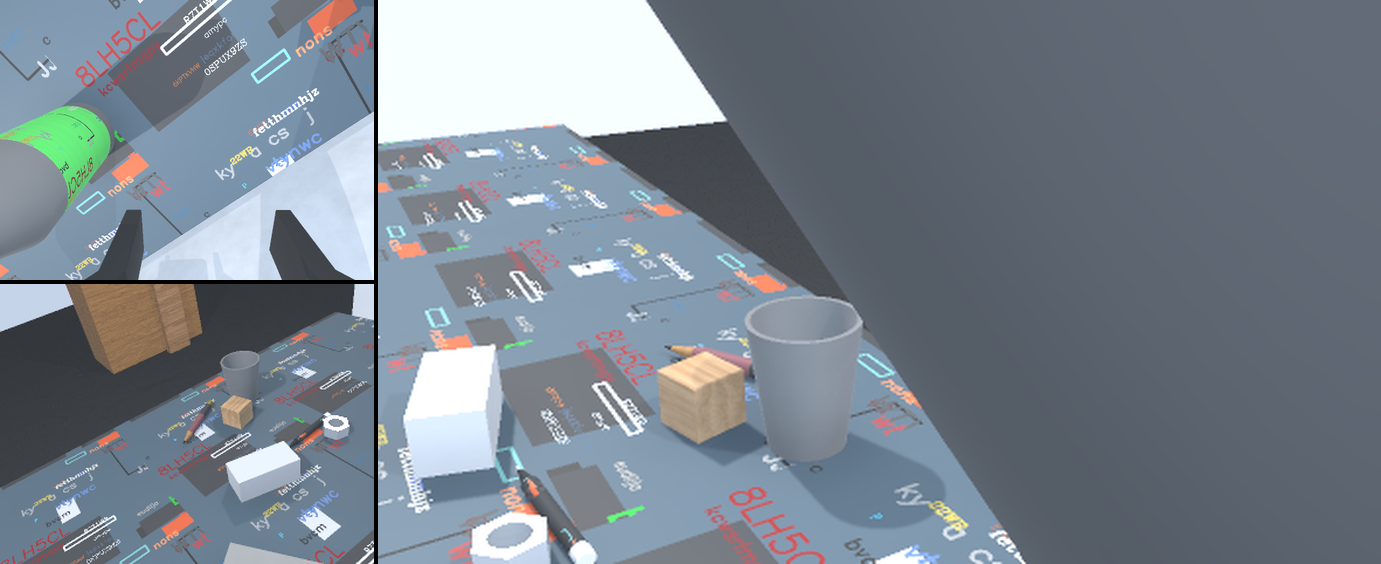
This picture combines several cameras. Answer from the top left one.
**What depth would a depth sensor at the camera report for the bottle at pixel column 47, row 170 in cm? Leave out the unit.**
13.9

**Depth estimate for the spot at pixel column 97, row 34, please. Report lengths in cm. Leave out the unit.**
21.8

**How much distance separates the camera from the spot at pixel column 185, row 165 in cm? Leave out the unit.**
26.1

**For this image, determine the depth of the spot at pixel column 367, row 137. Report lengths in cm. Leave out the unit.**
31.2

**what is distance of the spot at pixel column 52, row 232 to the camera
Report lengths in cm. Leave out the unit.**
29.2

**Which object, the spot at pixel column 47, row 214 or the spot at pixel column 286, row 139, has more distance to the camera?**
spot at pixel column 286, row 139

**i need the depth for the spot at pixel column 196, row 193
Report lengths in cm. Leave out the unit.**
27.3

